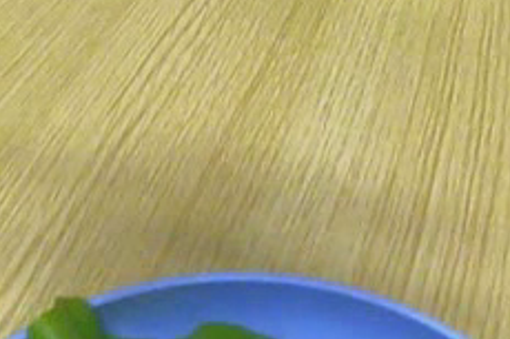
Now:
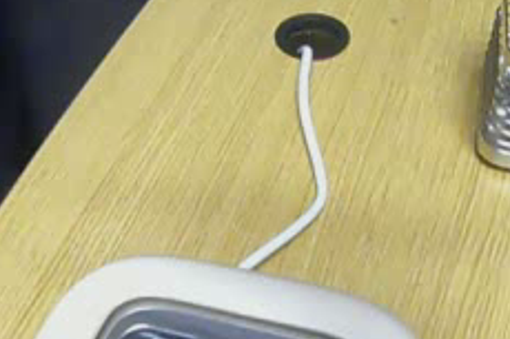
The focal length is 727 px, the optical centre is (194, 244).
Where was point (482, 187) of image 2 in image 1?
out of view
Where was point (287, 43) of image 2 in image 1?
out of view
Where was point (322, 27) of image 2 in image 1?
out of view
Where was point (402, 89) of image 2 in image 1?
out of view
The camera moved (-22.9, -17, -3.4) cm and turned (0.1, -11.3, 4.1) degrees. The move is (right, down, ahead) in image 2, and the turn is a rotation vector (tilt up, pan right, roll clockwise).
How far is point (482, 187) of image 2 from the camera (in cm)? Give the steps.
In image 1: out of view, so can't triangulate
Depth by eye ~ 43.0 cm
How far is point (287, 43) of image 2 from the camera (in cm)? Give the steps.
In image 1: out of view, so can't triangulate
Depth by eye ~ 52.7 cm
